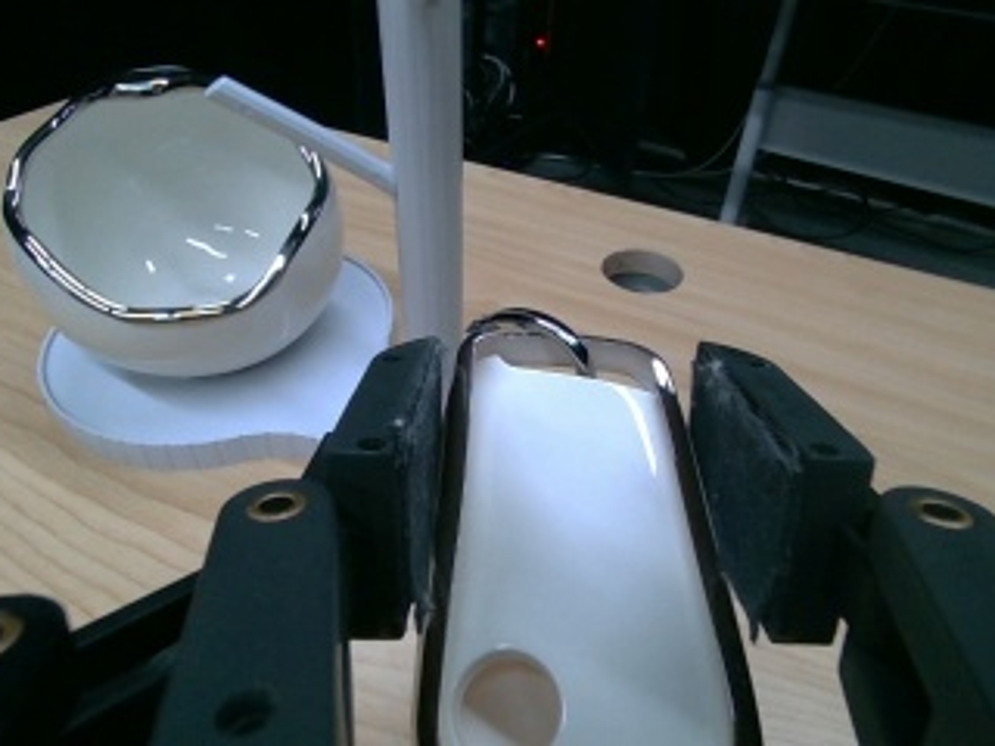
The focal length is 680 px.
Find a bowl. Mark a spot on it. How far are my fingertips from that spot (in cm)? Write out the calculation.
Where the fingertips would meet: pixel (565, 412), depth ≈ 11.2 cm
Bowl: pixel (172, 209), depth ≈ 32.9 cm
Ahead = object depth - fingertip depth = 32.9 - 11.2 = 21.7 cm
Right of the fingertips ≈ -17.5 cm
Down from the fingertips ≈ -8.6 cm
Distance = sqrt(ahead^2 + right^2 + down^2) = sqrt(21.7^2 + (-17.5)^2 + (-8.6)^2) = 29.2 cm
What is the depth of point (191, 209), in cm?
33.4
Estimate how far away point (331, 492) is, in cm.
7.3
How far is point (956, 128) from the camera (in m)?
1.360
